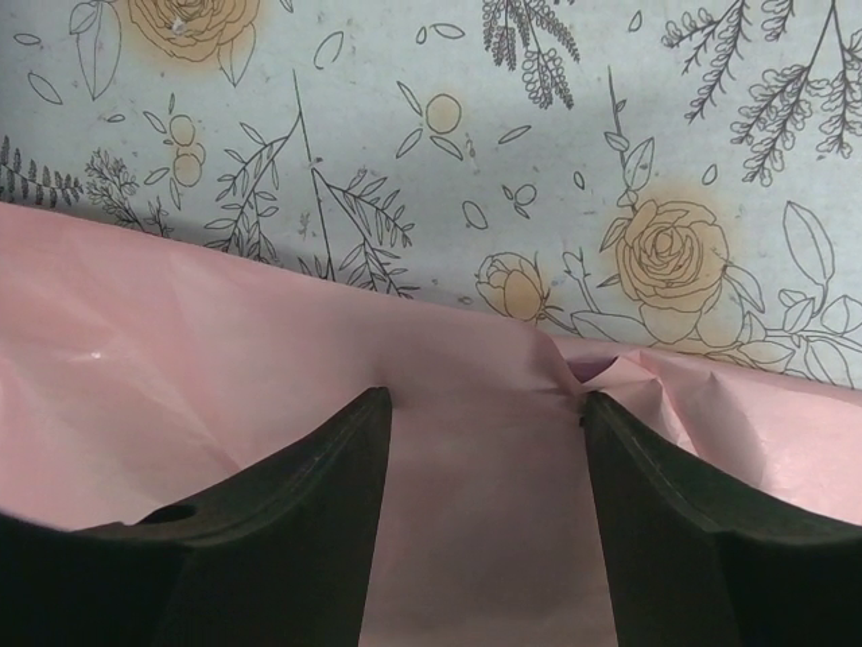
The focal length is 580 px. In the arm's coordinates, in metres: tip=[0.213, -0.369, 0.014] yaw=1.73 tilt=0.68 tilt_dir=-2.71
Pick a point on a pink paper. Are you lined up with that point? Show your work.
Pink paper: at (142, 357)
Going straight down, the gripper lands at: (491, 402)
Gap right in the image ≈ -0.097 m
Gap up in the image ≈ 0.008 m
Image right, in the arm's axes = (cos(yaw), sin(yaw)) = (cos(1.73), sin(1.73)) = (-0.159, 0.987)
Image up, in the arm's axes = (-sin(yaw), cos(yaw)) = (-0.987, -0.159)
Move = gap right × image right + gap up × image up = -0.097 × (-0.159, 0.987) + 0.008 × (-0.987, -0.159) = (0.008, -0.097) m
Goal = tip + move = (0.213, -0.369) + (0.008, -0.097) = (0.221, -0.466) m
Distance to move = √(0.008² + (-0.097)²) = 0.097 m
Lined up (within 0.02 m)? 0.097 ≥ 0.02, so no
